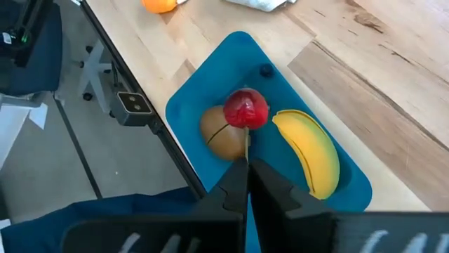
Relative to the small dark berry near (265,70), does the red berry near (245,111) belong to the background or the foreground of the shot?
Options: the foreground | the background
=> the foreground
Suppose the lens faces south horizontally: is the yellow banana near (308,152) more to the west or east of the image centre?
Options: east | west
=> west
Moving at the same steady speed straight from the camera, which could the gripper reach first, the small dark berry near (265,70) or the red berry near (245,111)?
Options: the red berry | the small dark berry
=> the red berry
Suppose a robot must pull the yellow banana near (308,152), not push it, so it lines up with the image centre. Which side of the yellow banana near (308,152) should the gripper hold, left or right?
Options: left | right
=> left
